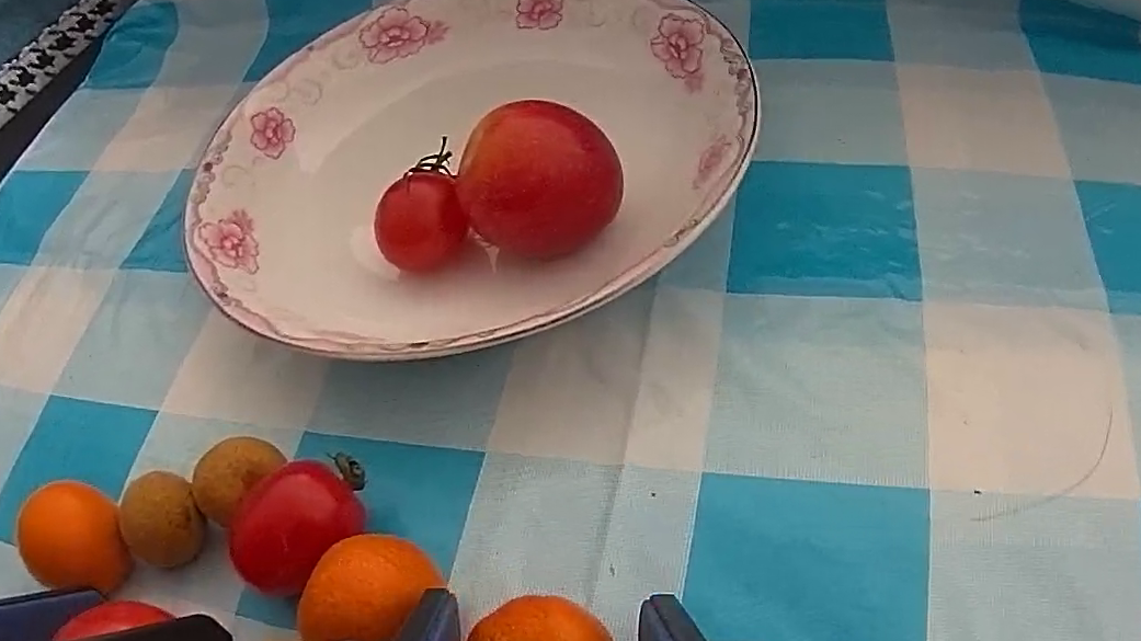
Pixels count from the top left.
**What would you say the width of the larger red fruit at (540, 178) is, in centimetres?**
The larger red fruit at (540, 178) is approximately 4.5 cm in width.

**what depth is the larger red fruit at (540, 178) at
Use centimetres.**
The camera is separated from the larger red fruit at (540, 178) by 20.9 cm.

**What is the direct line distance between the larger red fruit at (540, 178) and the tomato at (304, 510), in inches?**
The actual distance between the larger red fruit at (540, 178) and the tomato at (304, 510) is close to 4.1 in.

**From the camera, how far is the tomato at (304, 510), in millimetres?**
The distance from the camera to the tomato at (304, 510) is 186 mm.

